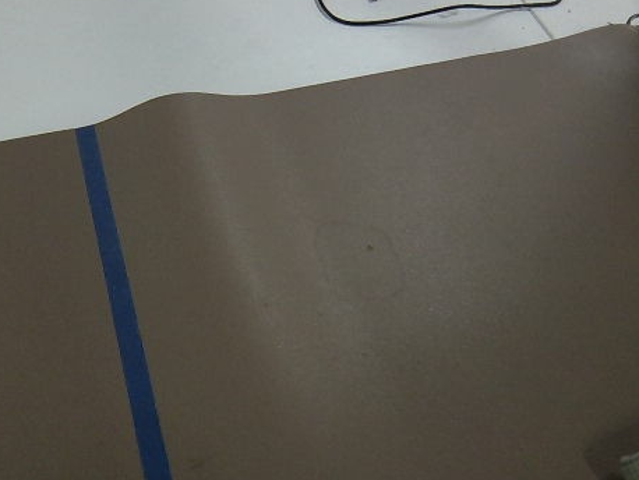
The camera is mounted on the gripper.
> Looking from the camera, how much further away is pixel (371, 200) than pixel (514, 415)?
I'd say 6.0 centimetres.
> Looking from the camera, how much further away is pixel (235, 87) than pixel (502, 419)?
I'd say 25.4 centimetres.
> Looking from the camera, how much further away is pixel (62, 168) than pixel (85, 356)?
I'd say 5.6 centimetres.
